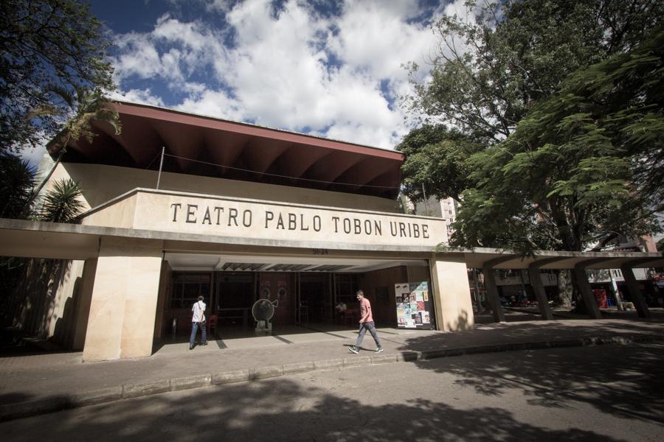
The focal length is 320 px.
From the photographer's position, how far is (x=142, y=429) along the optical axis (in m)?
3.88

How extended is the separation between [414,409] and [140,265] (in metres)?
7.25

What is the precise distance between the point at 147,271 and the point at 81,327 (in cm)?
400

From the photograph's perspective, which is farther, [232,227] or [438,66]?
[438,66]

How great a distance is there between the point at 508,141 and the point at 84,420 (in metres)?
9.28

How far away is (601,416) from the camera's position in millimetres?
3881

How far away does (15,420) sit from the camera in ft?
14.5

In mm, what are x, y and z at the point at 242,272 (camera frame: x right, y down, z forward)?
(-4405, 2556, 15719)

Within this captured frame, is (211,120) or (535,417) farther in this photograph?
(211,120)

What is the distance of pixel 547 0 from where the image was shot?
1534cm

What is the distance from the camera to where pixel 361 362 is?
725 cm

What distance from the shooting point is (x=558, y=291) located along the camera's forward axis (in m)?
24.3

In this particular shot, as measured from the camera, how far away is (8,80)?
802 cm

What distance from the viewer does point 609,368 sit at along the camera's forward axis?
247 inches

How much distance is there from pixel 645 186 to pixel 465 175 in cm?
1049

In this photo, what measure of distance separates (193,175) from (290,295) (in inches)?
291

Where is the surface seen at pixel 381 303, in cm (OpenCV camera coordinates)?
(242, 410, 1579)

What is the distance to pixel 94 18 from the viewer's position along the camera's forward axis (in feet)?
27.4

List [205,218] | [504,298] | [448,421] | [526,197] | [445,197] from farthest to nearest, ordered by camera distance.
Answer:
[504,298], [445,197], [205,218], [526,197], [448,421]

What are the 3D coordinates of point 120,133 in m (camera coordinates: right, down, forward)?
(-7.52, -3.11, 11.38)

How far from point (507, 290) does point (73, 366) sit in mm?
47915

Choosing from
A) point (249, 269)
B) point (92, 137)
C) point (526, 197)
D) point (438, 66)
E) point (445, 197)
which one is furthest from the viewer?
point (445, 197)

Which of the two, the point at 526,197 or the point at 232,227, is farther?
the point at 232,227
